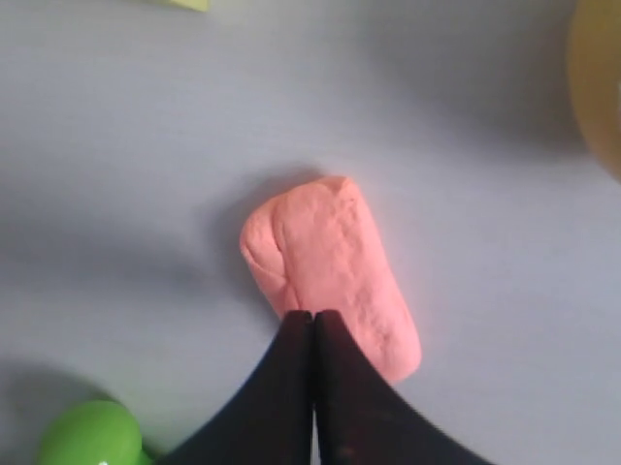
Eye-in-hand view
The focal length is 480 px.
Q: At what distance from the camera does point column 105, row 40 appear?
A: 146mm
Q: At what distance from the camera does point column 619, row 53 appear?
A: 82mm
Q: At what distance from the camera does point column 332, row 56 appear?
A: 137mm
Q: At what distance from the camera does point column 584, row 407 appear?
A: 151mm
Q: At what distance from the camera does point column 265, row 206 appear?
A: 142mm
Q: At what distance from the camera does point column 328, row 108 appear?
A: 141mm
